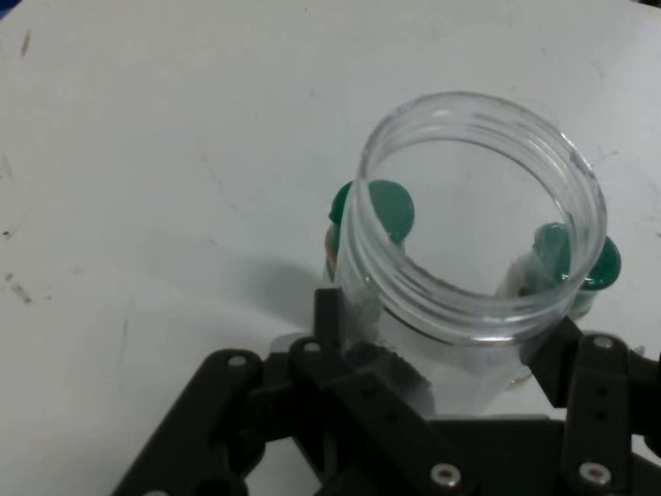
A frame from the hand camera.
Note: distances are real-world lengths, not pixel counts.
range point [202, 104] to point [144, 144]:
6 cm.
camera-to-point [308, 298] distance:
36 cm.
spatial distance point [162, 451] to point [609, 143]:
44 cm.
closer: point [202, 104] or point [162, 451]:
Point [162, 451].
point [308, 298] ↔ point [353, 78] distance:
21 cm.
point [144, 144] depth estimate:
42 cm.
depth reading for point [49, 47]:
47 cm.
